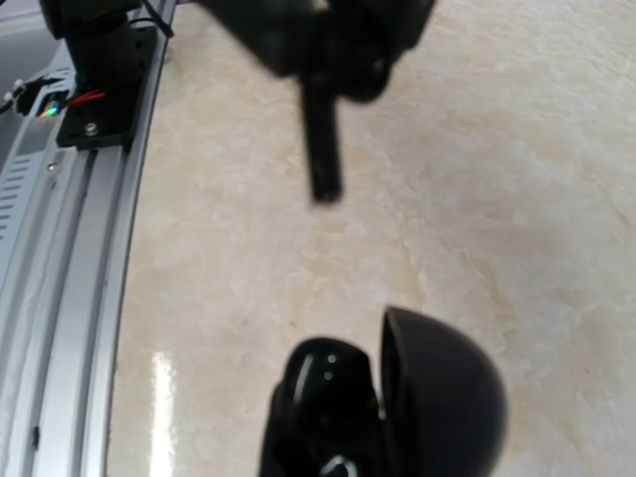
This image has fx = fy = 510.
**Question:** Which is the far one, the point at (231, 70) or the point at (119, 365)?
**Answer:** the point at (231, 70)

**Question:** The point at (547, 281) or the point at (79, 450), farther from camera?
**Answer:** the point at (547, 281)

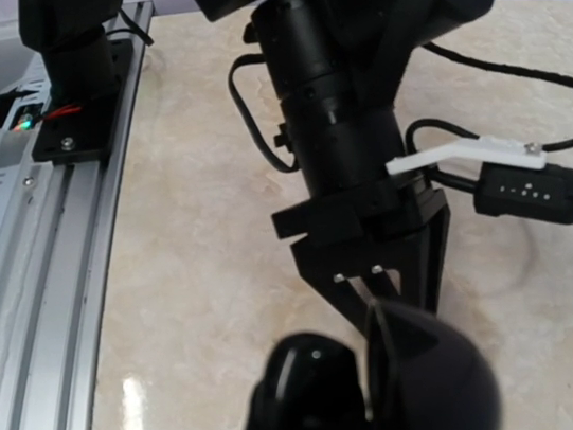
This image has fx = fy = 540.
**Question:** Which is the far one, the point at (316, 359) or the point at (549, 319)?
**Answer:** the point at (549, 319)

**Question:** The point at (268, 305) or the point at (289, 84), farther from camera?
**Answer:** the point at (268, 305)

